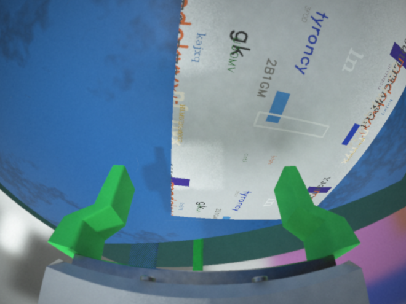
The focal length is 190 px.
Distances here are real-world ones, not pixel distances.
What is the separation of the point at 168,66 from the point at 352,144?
14.3cm

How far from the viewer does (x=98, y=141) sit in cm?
15.9

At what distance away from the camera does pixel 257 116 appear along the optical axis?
0.098 metres

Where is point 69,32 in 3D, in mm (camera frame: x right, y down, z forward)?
(-92, -82, 89)

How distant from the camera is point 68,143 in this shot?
160 mm

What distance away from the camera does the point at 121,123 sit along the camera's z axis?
0.146m

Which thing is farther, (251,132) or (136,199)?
(136,199)

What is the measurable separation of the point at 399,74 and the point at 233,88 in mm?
115

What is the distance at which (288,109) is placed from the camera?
9.3 centimetres

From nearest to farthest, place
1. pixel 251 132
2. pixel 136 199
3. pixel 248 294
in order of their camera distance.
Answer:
pixel 248 294, pixel 251 132, pixel 136 199

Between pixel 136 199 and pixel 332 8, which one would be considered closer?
pixel 332 8

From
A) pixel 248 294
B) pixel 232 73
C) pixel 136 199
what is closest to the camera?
pixel 248 294

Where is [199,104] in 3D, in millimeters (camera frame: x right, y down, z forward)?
(-2, -24, 93)

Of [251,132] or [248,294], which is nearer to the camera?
[248,294]

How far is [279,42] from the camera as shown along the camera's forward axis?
6.9 centimetres

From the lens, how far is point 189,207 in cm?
16.3

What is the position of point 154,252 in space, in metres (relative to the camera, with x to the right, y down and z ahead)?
(-0.489, 1.000, 1.657)

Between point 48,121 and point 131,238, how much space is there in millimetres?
288

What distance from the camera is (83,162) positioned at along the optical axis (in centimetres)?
18.0

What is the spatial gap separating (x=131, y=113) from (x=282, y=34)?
11.7 cm

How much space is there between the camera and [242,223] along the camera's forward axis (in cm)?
27.4

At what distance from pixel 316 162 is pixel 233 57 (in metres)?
0.098

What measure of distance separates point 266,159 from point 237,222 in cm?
18.2
